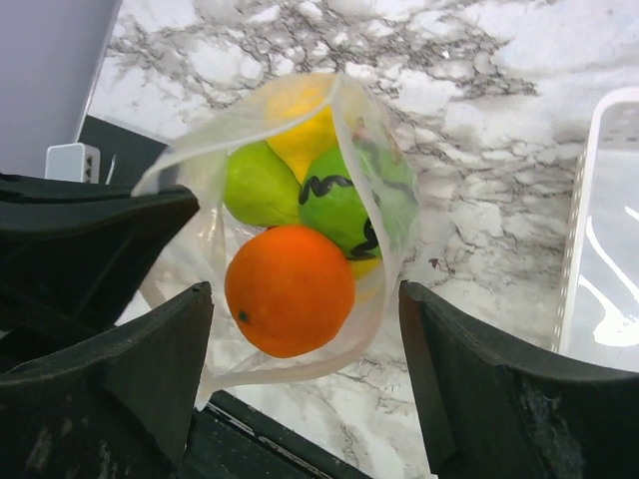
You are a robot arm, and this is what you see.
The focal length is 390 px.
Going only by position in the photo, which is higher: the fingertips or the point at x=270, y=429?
the fingertips
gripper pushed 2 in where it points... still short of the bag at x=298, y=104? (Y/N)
Y
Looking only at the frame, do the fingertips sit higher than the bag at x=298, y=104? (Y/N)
N
